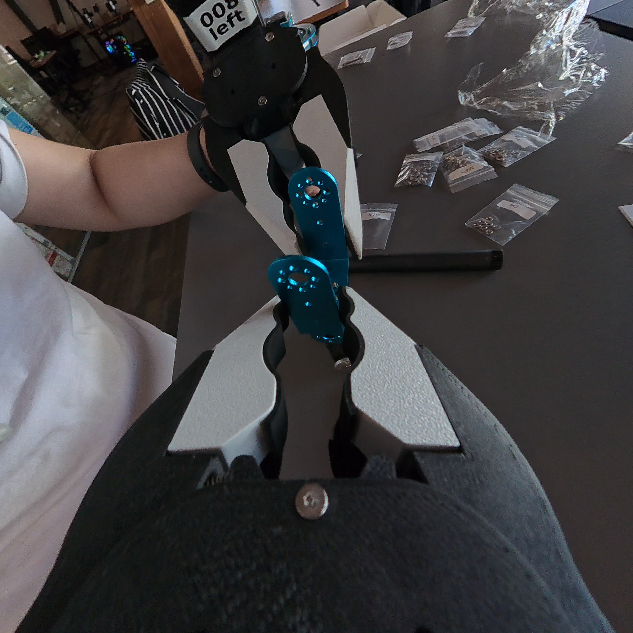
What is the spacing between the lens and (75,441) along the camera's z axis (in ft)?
0.643

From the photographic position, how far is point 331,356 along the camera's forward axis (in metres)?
0.197

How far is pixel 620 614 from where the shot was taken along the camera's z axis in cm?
11.8

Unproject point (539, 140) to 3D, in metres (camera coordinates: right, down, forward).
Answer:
(0.226, -0.178, 0.269)

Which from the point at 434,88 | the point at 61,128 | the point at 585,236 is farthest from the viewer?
the point at 61,128

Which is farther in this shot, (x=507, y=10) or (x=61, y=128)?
(x=61, y=128)

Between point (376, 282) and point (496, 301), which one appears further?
point (376, 282)

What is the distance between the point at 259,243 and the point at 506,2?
548 millimetres

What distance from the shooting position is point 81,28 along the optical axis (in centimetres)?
493.6

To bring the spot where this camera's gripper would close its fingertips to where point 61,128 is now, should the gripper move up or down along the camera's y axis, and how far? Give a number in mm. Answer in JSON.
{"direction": "up", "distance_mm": 1958}

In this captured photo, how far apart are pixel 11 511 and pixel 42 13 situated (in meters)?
8.674

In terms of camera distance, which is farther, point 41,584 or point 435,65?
point 435,65

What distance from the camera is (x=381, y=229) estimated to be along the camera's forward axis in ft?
0.880

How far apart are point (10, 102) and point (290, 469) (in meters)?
3.991

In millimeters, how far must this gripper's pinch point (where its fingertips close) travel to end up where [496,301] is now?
146

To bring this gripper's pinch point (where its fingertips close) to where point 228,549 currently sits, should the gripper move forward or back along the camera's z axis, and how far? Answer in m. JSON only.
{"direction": "back", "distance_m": 0.109}

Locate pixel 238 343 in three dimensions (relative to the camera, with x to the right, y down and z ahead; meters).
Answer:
(-0.028, 0.010, 0.096)

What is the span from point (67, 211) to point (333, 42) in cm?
146.9

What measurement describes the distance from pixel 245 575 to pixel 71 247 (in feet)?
11.124

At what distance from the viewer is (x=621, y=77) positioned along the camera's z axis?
11.15 inches

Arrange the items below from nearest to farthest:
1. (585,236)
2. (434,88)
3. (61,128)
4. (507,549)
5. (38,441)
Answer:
(507,549)
(38,441)
(585,236)
(434,88)
(61,128)

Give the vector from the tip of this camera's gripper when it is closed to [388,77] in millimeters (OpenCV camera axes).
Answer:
(116, -365, 267)

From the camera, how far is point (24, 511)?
16.9 centimetres

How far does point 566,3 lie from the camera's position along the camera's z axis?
0.362 metres

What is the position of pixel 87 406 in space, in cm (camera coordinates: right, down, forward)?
(-18.3, 7.1, 21.1)

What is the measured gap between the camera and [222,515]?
0.048 meters

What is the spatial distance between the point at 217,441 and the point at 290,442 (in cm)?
14.1
